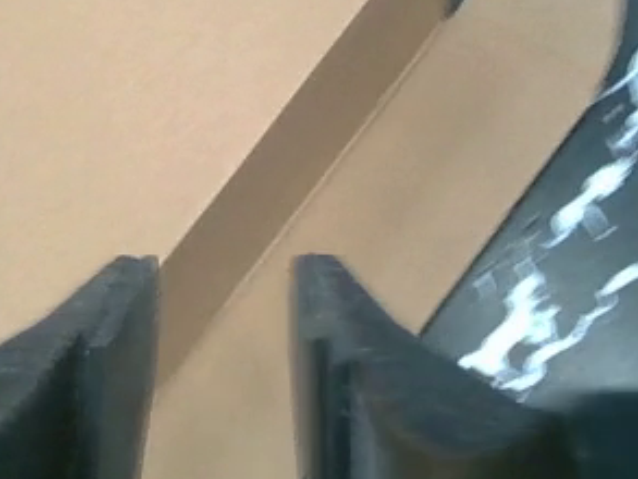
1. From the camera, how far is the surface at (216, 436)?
291 millimeters
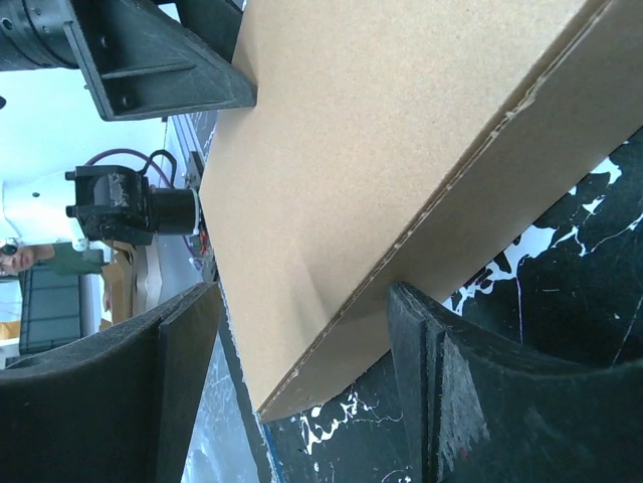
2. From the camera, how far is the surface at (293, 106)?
174 millimeters
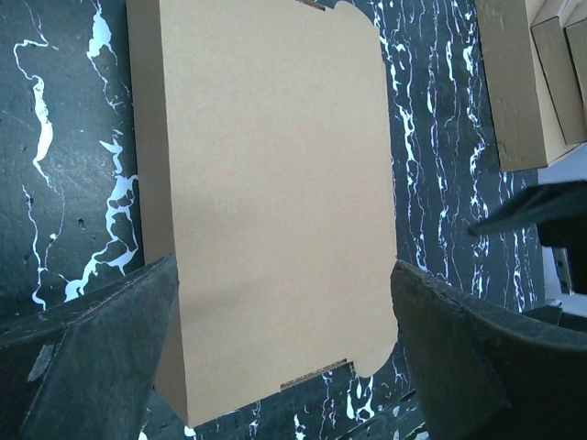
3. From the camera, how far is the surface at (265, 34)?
222 millimeters
